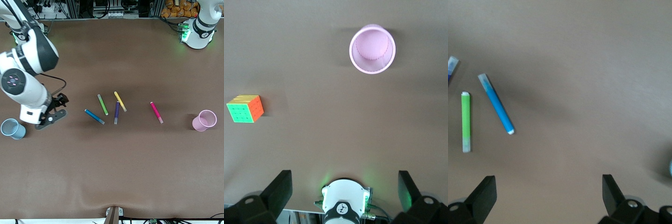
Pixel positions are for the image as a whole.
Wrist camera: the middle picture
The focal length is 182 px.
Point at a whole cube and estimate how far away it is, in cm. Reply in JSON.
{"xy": [245, 108], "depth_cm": 48.5}
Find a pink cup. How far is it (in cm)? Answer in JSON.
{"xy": [373, 49], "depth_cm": 43.8}
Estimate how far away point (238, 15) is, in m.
0.42
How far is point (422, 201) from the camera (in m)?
0.10
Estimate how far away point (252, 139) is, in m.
0.62
